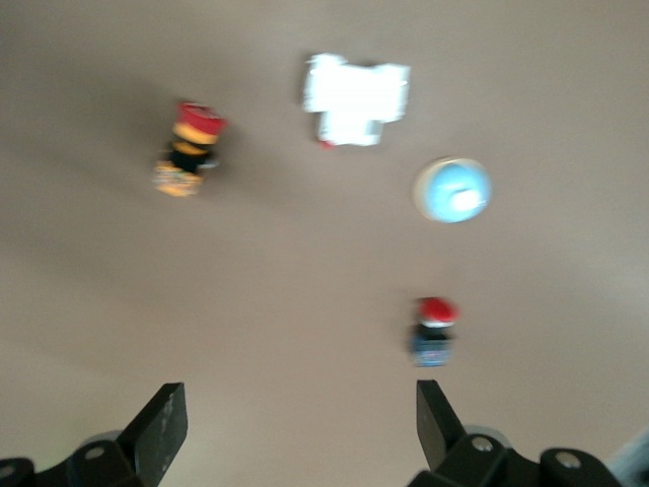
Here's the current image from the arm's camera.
- From the camera, how far is the small red-capped button at (436, 330)? Use cm. No need to be exact. Say it as you would aloud.
- forty-five centimetres
- Out of the spot at pixel (323, 181) and the spot at pixel (175, 432), which is closer in?
- the spot at pixel (175, 432)
- Please report the distance between the lens and the spot at pixel (618, 75). Use cm. No need to be exact. Say it as you would aloud.
- thirty-seven centimetres
